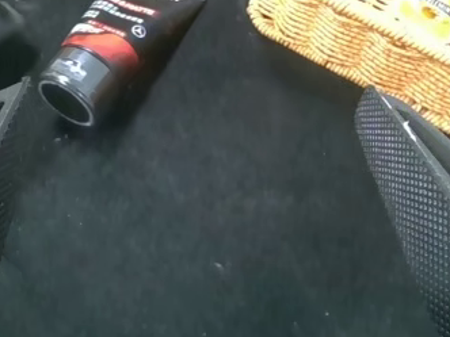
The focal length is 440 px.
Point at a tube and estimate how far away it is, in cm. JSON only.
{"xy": [129, 31], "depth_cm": 28.3}
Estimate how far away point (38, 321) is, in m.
0.26
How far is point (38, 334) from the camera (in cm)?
25.5
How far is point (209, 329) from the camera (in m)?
0.24
